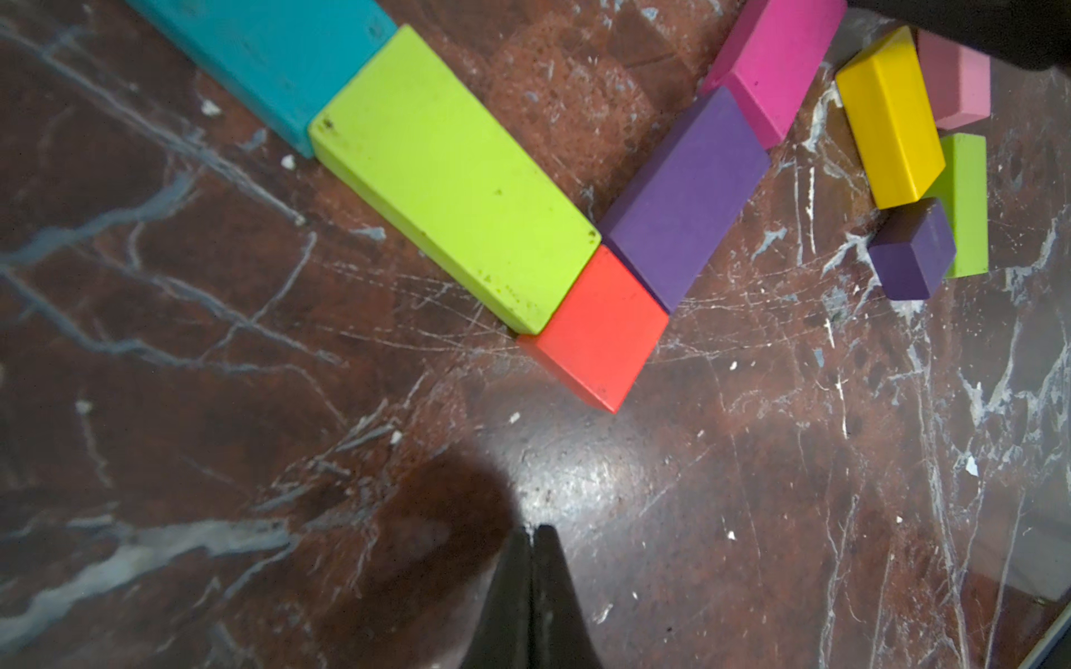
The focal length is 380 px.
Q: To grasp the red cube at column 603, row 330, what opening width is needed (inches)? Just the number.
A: 1.2
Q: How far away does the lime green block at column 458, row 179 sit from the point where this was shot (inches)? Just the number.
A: 3.1
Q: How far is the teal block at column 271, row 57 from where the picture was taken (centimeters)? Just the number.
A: 6.6
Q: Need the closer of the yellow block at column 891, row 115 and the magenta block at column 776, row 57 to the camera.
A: magenta block
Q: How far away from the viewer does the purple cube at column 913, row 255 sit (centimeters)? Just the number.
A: 15.5
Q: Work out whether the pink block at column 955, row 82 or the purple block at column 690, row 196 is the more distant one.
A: pink block
